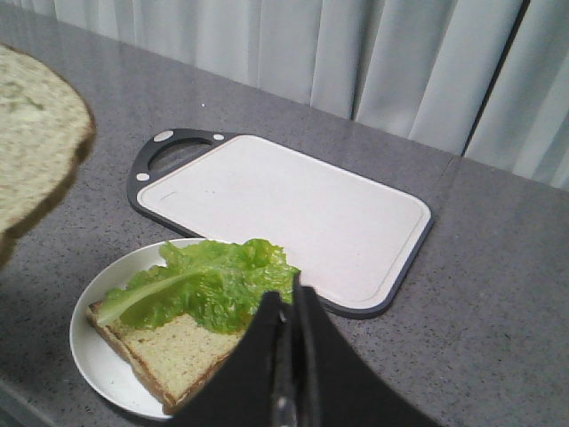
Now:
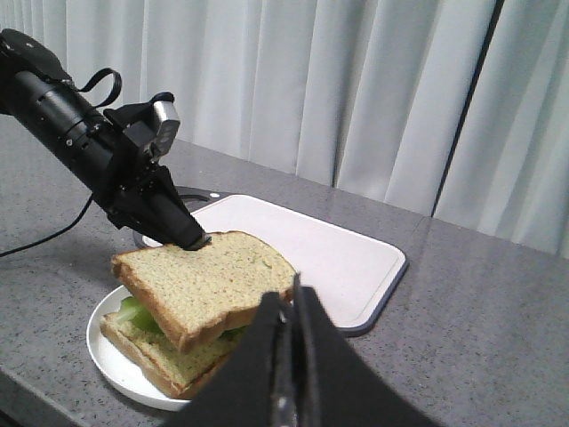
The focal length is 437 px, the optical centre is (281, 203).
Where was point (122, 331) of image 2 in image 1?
[109, 326]
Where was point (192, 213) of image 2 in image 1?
[193, 161]
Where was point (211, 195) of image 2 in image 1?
[214, 137]
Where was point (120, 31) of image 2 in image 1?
out of view
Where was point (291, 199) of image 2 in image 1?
[304, 138]
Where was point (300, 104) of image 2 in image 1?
[315, 21]
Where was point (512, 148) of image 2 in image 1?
[565, 78]
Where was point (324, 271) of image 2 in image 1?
[339, 234]
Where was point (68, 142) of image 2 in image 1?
moved
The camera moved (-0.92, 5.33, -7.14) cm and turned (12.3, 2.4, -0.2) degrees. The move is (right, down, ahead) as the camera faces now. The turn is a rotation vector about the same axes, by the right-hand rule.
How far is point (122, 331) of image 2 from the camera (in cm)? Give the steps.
Same point in image 1: (109, 326)
Lens distortion: small
Corrected for the turn = (109, 326) rotated by (-12.3, -2.4, 0.2) degrees = (70, 438)
Disparity in y = 438 - 331 = 107 px
Pixels from centre = 438 - 203 = 235 px
Depth = (focal length * move down - pixels from centre * move ahead) / disparity = (437 * 5.33 - 235 * (-7.14)) / 107 = (2329.21 - (-1677.9)) / 107 = 4007.11 / 107 = 37.4 cm
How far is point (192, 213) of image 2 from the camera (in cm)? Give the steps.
Same point in image 1: (193, 161)
Lens distortion: small
Corrected for the turn = (193, 161) rotated by (-12.3, -2.4, 0.2) degrees = (173, 255)
Disparity in y = 255 - 213 = 42 px
Pixels from centre = 255 - 203 = 52 px
Depth = (focal length * move down - pixels from centre * move ahead) / disparity = (437 * 5.33 - 52 * (-7.14)) / 42 = (2329.21 - (-371.28)) / 42 = 2700.49 / 42 = 64.3 cm
